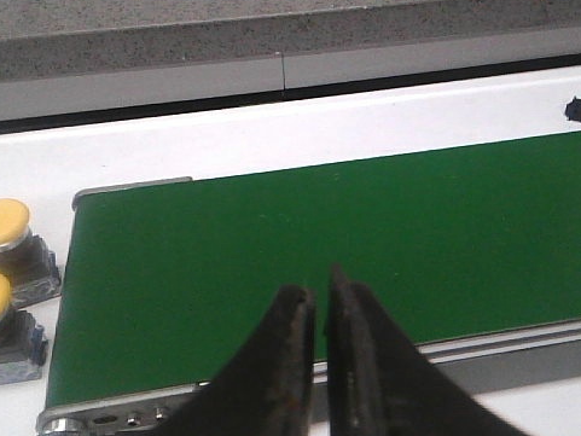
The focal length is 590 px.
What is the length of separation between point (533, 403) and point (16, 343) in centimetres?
31.7

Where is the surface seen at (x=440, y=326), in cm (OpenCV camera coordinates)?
(8.3, 6.0, 32.8)

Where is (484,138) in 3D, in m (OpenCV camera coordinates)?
(0.177, -0.073, 0.531)

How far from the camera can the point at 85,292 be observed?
35.6 centimetres

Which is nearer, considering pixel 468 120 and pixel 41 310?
pixel 41 310

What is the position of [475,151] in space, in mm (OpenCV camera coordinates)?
(132, -48, 418)

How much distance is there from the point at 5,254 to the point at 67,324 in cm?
8.7

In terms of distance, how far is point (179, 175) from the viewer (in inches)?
20.31

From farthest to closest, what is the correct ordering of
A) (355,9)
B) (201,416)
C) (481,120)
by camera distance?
(481,120)
(355,9)
(201,416)

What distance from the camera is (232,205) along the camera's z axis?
15.58 inches

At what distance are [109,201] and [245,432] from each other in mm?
357

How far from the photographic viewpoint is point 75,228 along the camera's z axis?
0.390 metres

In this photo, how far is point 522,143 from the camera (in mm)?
421

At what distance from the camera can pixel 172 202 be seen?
1.311 ft

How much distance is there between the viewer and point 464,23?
53.8 centimetres

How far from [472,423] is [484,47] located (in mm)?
567

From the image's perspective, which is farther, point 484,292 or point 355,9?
point 355,9

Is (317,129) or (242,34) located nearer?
(242,34)

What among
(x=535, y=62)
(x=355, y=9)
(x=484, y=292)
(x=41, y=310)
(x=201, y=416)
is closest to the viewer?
(x=201, y=416)

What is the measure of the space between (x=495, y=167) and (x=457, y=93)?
0.194m

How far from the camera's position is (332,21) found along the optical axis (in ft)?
1.700

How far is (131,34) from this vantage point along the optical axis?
50.3 centimetres

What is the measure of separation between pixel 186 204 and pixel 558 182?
0.251 meters
